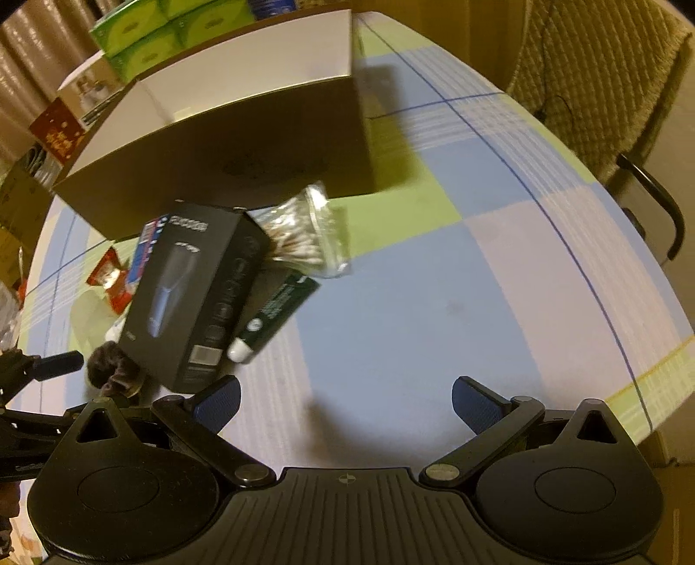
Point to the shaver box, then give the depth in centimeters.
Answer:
(195, 296), 19.2 centimeters

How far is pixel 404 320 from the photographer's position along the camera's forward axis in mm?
217

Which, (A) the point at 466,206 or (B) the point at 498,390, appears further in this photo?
(A) the point at 466,206

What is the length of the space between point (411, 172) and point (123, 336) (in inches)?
11.00

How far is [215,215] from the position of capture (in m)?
0.20

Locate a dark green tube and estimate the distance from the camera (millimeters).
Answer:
(278, 313), 227 millimeters

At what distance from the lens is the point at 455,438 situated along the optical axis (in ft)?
0.58

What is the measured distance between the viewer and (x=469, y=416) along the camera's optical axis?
0.356 feet

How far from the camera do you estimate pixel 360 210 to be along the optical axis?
0.27 metres

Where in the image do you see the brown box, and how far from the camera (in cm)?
(226, 147), 21.8 cm

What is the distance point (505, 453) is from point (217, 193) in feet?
0.94

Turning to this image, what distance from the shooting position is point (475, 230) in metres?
0.24

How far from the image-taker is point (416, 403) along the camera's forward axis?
0.19 meters

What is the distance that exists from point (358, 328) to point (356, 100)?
0.15 m

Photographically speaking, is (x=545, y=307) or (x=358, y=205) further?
(x=358, y=205)

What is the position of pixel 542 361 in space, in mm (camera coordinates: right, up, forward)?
(130, -40, 185)

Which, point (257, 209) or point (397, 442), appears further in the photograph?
point (257, 209)

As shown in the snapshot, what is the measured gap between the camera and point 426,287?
0.23m

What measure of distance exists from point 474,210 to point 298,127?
152 millimetres

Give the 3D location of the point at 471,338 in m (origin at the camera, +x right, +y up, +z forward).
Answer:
(0.083, -0.024, 0.202)
